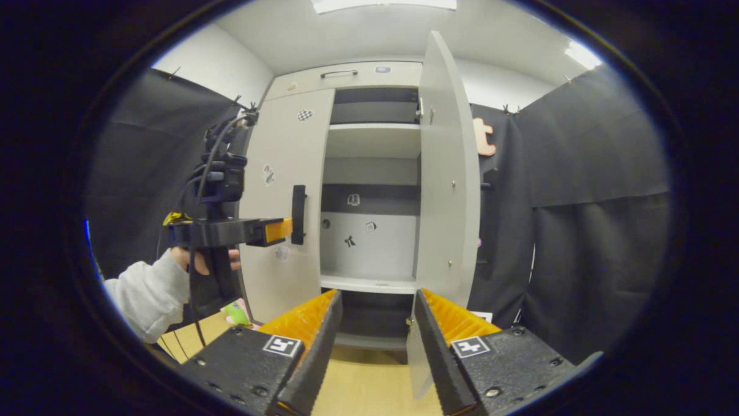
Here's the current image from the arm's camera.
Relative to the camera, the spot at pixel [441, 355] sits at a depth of 5.9 cm.
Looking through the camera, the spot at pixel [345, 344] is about 44.2 cm away.
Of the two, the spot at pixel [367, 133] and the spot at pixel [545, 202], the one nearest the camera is the spot at pixel [367, 133].
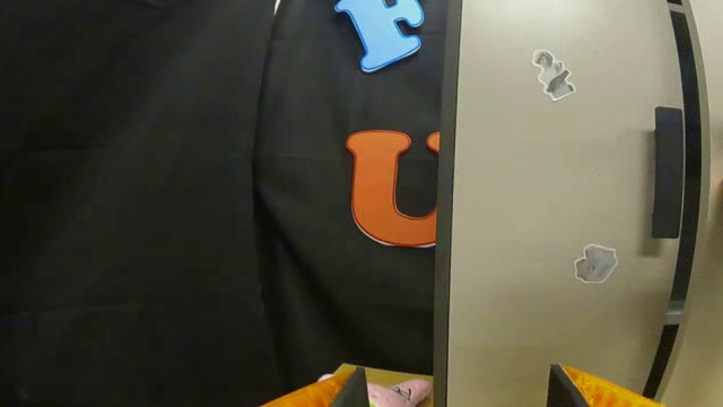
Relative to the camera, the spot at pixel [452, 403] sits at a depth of 37.1 cm.
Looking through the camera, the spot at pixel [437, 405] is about 37.9 cm away.
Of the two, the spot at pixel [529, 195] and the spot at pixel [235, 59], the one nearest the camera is the spot at pixel [529, 195].
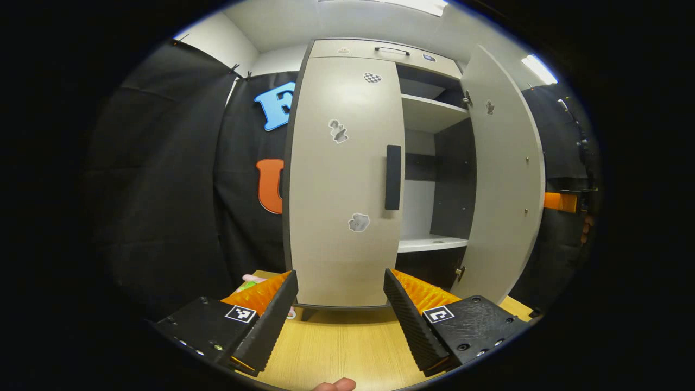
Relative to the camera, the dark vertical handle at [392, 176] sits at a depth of 33.8 cm.
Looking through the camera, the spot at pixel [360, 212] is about 37.4 cm away.
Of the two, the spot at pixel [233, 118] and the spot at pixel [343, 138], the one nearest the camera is the spot at pixel [343, 138].
